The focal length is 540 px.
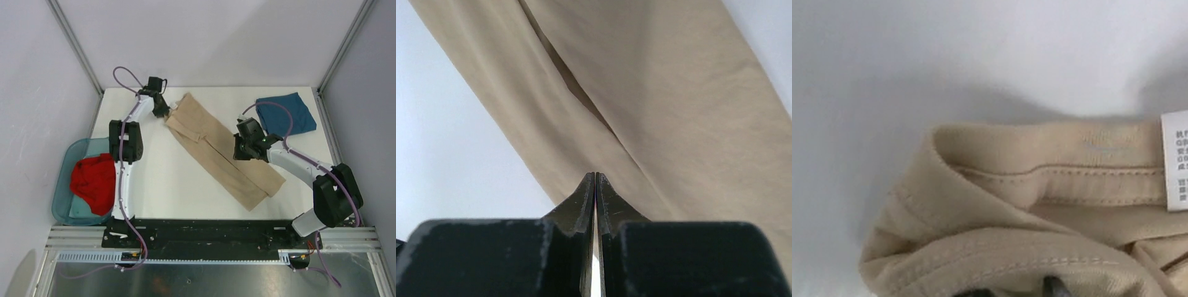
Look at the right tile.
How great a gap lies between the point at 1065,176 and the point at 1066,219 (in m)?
0.01

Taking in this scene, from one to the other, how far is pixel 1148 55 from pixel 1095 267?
0.191 ft

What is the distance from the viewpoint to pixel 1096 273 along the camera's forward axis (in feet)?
0.44

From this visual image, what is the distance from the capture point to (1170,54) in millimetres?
145

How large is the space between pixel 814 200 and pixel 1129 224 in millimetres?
84

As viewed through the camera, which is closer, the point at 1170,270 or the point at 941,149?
the point at 941,149

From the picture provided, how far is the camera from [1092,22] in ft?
0.46

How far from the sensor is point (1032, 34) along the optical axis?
13.8 centimetres

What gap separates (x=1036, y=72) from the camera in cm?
14.0

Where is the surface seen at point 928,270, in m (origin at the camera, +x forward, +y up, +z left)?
(0.126, -0.029, 0.015)

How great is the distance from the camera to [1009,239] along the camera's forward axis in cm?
12.9

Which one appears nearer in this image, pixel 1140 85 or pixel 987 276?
pixel 987 276

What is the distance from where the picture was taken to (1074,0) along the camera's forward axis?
13.8cm

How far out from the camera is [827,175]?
13.4cm

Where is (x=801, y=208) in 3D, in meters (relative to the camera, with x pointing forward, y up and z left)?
(0.134, -0.015, 0.047)

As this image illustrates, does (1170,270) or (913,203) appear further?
(1170,270)

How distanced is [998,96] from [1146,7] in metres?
0.04

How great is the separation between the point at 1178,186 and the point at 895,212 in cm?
7.6

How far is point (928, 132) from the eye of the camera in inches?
5.10

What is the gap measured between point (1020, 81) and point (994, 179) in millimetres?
26

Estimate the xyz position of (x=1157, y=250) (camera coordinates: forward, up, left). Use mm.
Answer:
(149, -29, -48)
